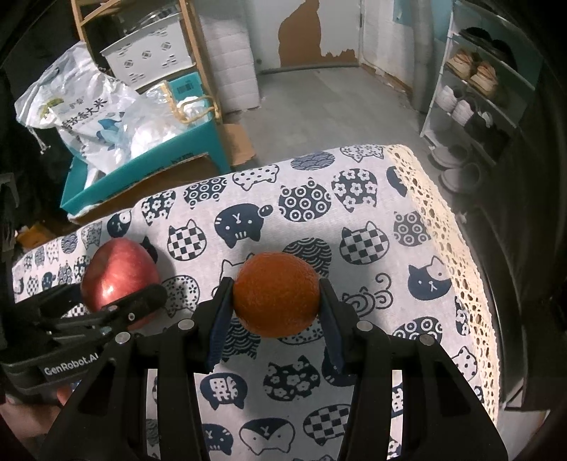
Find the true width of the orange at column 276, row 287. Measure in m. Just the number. 0.041
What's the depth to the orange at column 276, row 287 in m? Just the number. 0.095
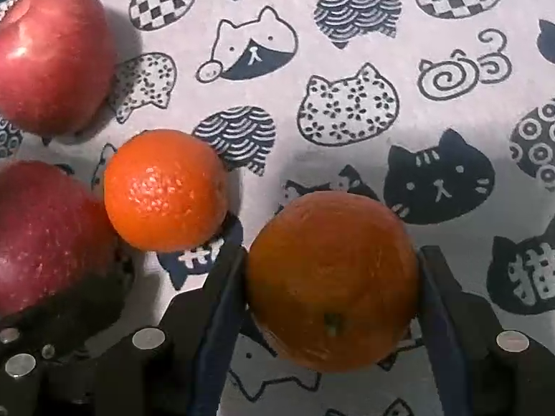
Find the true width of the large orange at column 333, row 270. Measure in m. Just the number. 0.042
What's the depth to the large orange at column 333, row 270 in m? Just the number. 0.094
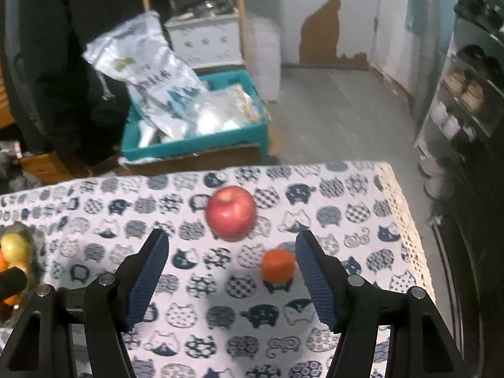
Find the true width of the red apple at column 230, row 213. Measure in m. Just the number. 0.068
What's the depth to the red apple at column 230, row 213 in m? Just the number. 0.289
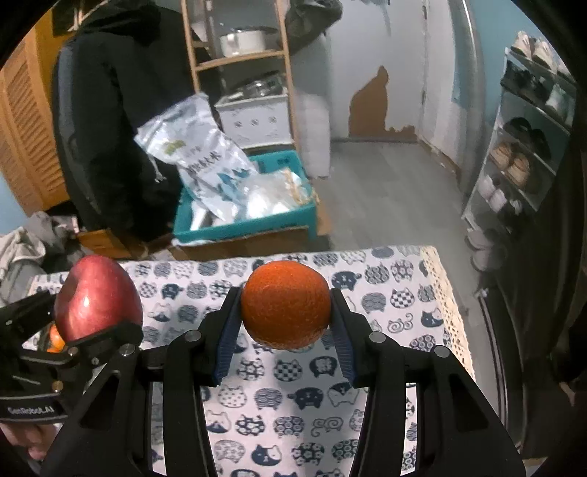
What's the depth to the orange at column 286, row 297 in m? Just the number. 0.095
